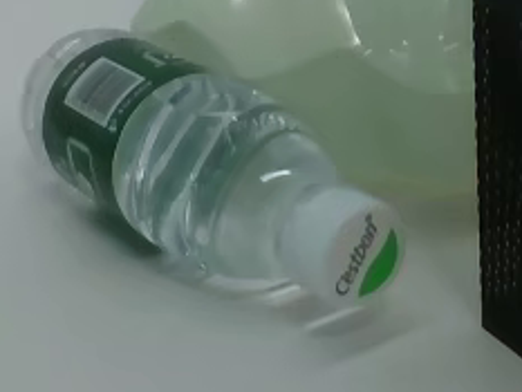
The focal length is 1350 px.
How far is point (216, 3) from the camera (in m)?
0.586
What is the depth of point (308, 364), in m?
0.388
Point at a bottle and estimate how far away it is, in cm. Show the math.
Location: (180, 148)
Edge pixels: (154, 246), (271, 98)
Apparent size = √((271 − 154)² + (246 − 98)²) = 189 px
Physical size ≈ 6.1 cm
Distance from the camera = focal length × physical size ÷ apparent size = 1350 × 6.1 ÷ 189 = 43.6 cm
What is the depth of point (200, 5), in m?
0.571
